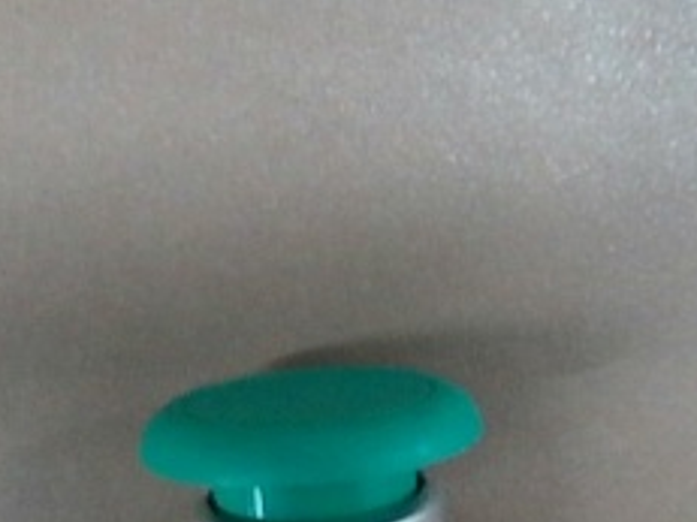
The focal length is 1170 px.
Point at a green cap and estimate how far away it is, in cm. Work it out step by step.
Location: (312, 454)
Opposite edges: (140, 449), (463, 449)
Size in pixels = 463 - 140 = 323 px
True size ≈ 3.7 cm
Distance = focal length × true size / size in pixels = 1170 × 3.7 / 323 = 13.4 cm
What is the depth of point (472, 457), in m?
0.156
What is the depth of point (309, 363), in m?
0.154
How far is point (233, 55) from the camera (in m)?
0.148
